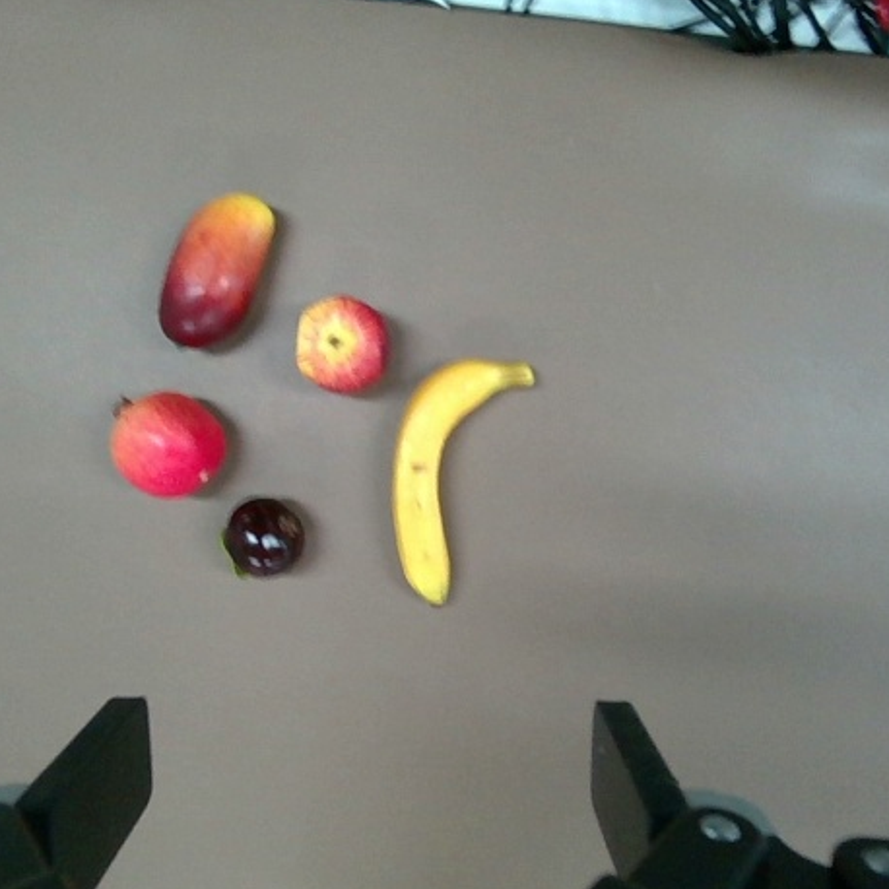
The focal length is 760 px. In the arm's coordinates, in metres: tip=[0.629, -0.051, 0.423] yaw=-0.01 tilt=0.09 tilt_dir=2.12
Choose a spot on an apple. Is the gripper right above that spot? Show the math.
Apple: pixel (344, 338)
Where the gripper would land: (430, 531)
Error right in the picture ≈ -0.054 m
Error up in the picture ≈ 0.139 m
Picture right, in the arm's axes = (cos(yaw), sin(yaw)) = (cos(-0.01), sin(-0.01)) = (1.000, -0.010)
Picture up, in the arm's axes = (-sin(yaw), cos(yaw)) = (0.010, 1.000)
Move = error right × picture right + error up × picture up = -0.054 × (1.000, -0.010) + 0.139 × (0.010, 1.000) = (-0.053, 0.140) m
Goal = tip + move = (0.629, -0.051) + (-0.053, 0.140) = (0.576, 0.089) m
Length of the move = √((-0.053)² + 0.140²) = 0.150 m
Lined up (within 0.02 m)? 0.150 ≥ 0.02, so no
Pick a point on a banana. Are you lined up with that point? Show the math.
Banana: pixel (460, 387)
Where the gripper would land: (430, 531)
Error right in the picture ≈ 0.025 m
Error up in the picture ≈ 0.105 m
Picture right, in the arm's axes = (cos(yaw), sin(yaw)) = (cos(-0.01), sin(-0.01)) = (1.000, -0.010)
Picture up, in the arm's axes = (-sin(yaw), cos(yaw)) = (0.010, 1.000)
Move = error right × picture right + error up × picture up = 0.025 × (1.000, -0.010) + 0.105 × (0.010, 1.000) = (0.026, 0.105) m
Goal = tip + move = (0.629, -0.051) + (0.026, 0.105) = (0.655, 0.054) m
Length of the move = √(0.026² + 0.105²) = 0.108 m
Lined up (within 0.02 m)? 0.108 ≥ 0.02, so no
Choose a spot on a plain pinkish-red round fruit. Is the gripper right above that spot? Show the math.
Plain pinkish-red round fruit: pixel (167, 441)
Where the gripper would land: (430, 531)
Error right in the picture ≈ -0.182 m
Error up in the picture ≈ 0.070 m
Picture right, in the arm's axes = (cos(yaw), sin(yaw)) = (cos(-0.01), sin(-0.01)) = (1.000, -0.010)
Picture up, in the arm's axes = (-sin(yaw), cos(yaw)) = (0.010, 1.000)
Move = error right × picture right + error up × picture up = -0.182 × (1.000, -0.010) + 0.070 × (0.010, 1.000) = (-0.181, 0.072) m
Goal = tip + move = (0.629, -0.051) + (-0.181, 0.072) = (0.448, 0.021) m
Length of the move = √((-0.181)² + 0.072²) = 0.195 m
Lined up (within 0.02 m)? 0.195 ≥ 0.02, so no
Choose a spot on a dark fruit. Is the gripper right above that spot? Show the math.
Dark fruit: pixel (263, 538)
Where the gripper would land: (430, 531)
Error right in the picture ≈ -0.121 m
Error up in the picture ≈ -0.001 m
Picture right, in the arm's axes = (cos(yaw), sin(yaw)) = (cos(-0.01), sin(-0.01)) = (1.000, -0.010)
Picture up, in the arm's axes = (-sin(yaw), cos(yaw)) = (0.010, 1.000)
Move = error right × picture right + error up × picture up = -0.121 × (1.000, -0.010) + (-0.001) × (0.010, 1.000) = (-0.121, 0.000) m
Goal = tip + move = (0.629, -0.051) + (-0.121, 0.000) = (0.508, -0.051) m
Length of the move = √((-0.121)² + 0.000²) = 0.121 m
Lined up (within 0.02 m)? 0.121 ≥ 0.02, so no
